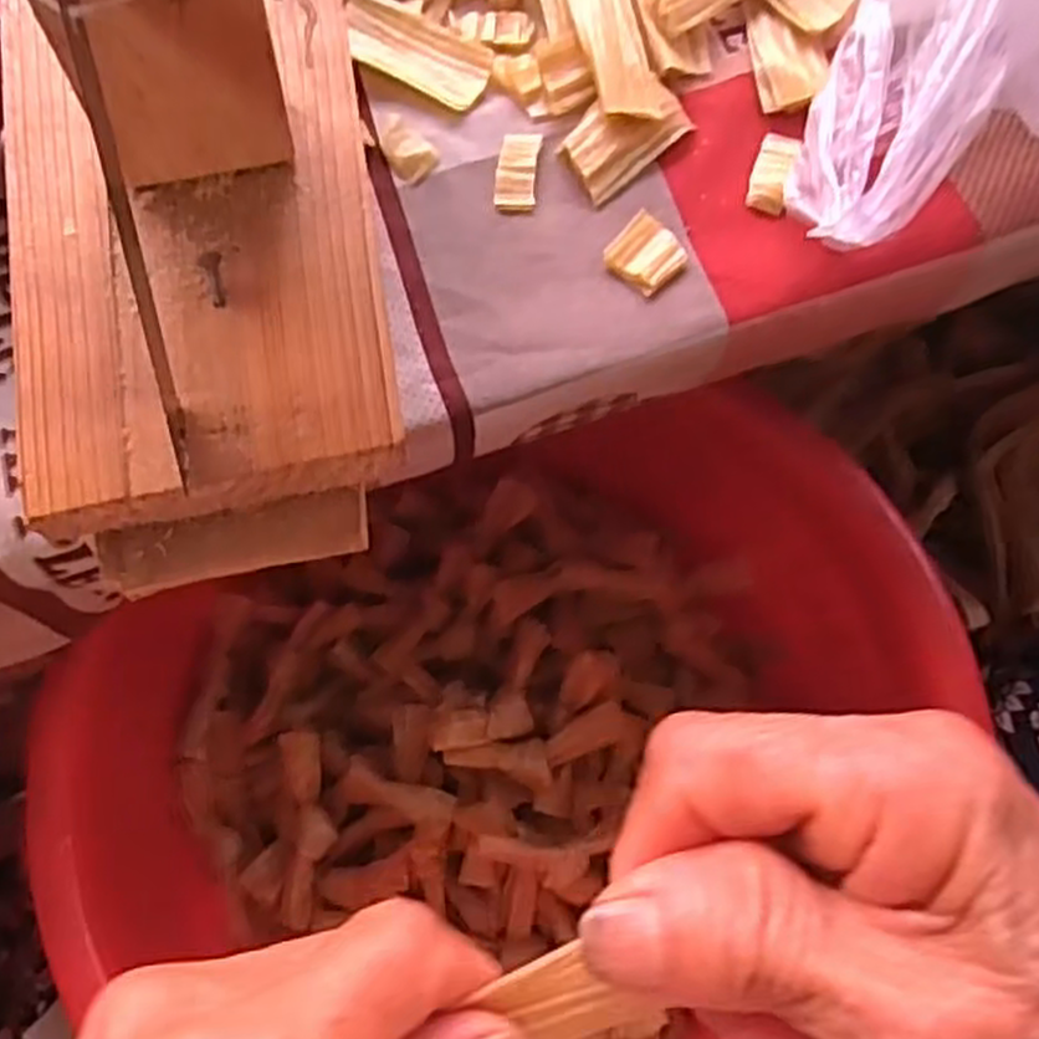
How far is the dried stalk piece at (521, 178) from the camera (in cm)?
27.9
